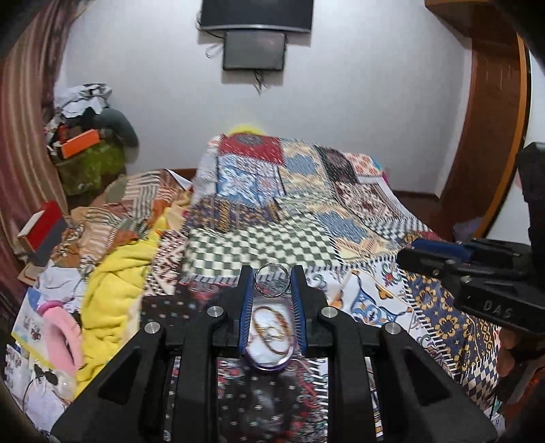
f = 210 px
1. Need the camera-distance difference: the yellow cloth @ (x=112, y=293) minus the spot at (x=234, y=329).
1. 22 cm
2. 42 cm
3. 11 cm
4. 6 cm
1
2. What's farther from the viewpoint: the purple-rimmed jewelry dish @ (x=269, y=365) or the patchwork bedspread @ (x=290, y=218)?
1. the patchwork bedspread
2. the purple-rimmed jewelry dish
1
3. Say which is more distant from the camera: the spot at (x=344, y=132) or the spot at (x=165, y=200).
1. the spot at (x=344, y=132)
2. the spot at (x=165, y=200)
1
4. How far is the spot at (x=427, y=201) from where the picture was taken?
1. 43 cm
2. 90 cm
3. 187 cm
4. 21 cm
3
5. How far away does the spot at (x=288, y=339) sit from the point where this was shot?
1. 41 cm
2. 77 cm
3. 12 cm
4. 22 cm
4
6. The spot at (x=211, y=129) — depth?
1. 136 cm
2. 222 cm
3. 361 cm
1
